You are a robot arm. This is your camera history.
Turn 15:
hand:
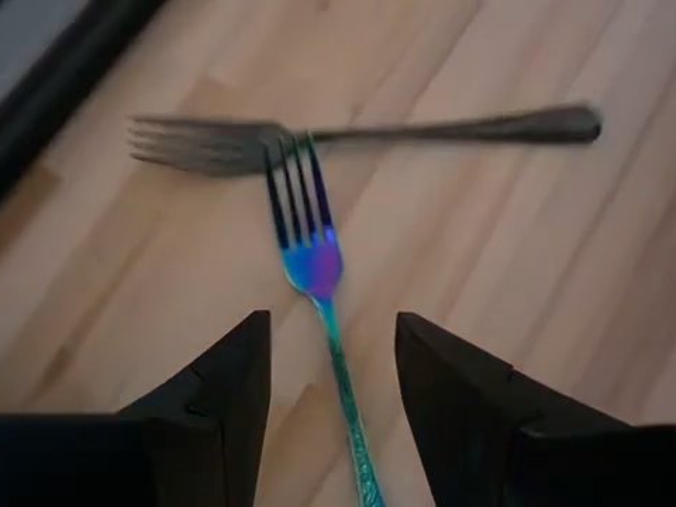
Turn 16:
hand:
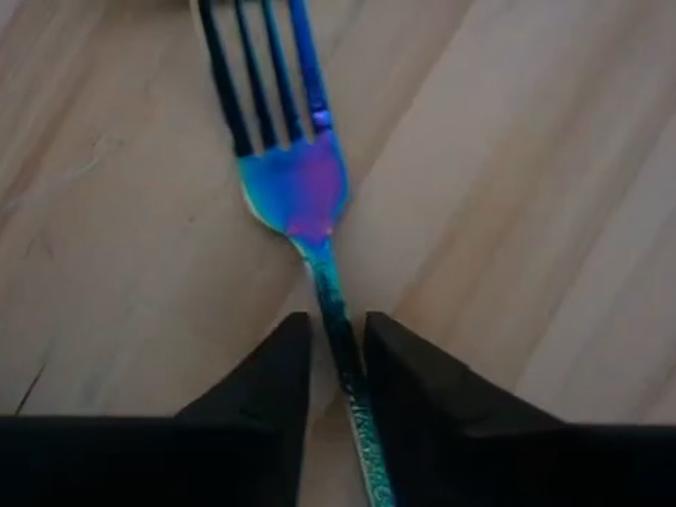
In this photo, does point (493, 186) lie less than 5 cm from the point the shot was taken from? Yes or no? no
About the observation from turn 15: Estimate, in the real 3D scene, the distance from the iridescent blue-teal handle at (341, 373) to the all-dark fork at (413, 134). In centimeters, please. 11.1 cm
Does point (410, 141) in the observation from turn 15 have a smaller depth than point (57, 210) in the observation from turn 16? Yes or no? no
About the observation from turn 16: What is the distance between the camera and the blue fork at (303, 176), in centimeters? 9.2 cm
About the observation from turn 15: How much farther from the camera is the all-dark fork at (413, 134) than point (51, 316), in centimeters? 3.0 cm
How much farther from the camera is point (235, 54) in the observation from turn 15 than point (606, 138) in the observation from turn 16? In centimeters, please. 10.8 cm
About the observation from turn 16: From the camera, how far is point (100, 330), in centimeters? 9.3 cm
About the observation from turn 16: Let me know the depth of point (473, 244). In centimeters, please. 10.3 cm
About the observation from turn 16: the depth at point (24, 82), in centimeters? 9.0 cm
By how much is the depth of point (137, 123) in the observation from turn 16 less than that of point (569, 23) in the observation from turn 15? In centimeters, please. 13.8 cm
